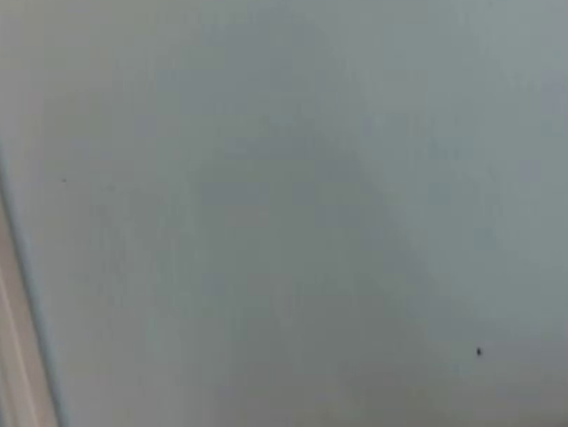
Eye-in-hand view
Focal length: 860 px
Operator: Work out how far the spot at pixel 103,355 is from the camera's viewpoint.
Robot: 5.3 inches
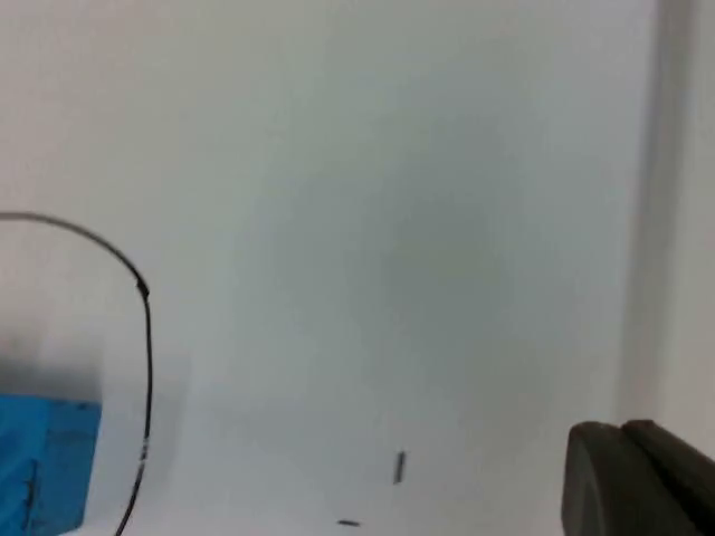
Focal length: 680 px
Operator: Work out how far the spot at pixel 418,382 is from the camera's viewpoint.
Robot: 11.8 inches
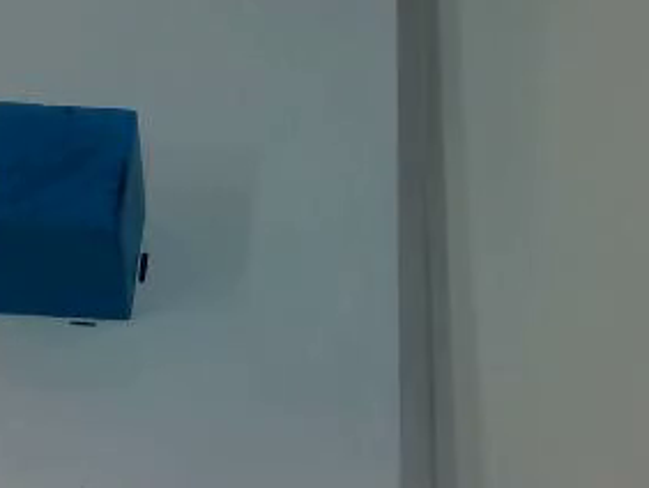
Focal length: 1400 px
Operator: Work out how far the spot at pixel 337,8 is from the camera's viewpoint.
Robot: 22.1 inches
